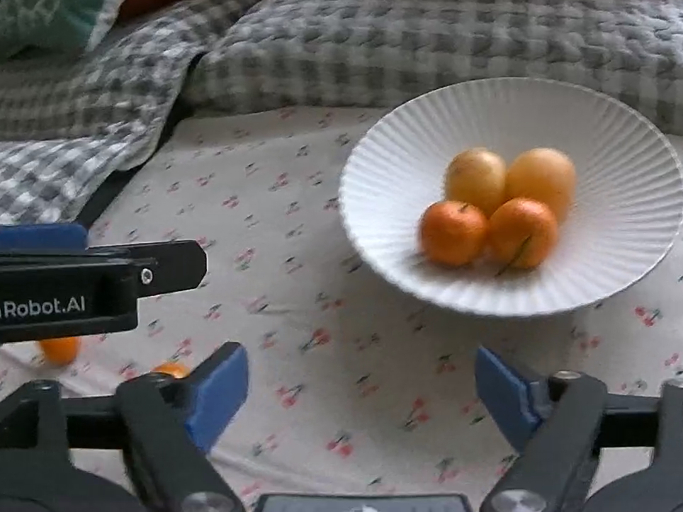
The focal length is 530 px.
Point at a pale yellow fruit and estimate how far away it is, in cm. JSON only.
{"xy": [477, 174], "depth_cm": 29.8}
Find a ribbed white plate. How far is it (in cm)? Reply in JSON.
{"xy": [627, 212], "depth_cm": 28.7}
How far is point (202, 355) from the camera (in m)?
0.31
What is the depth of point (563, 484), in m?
0.06
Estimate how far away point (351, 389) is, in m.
0.28
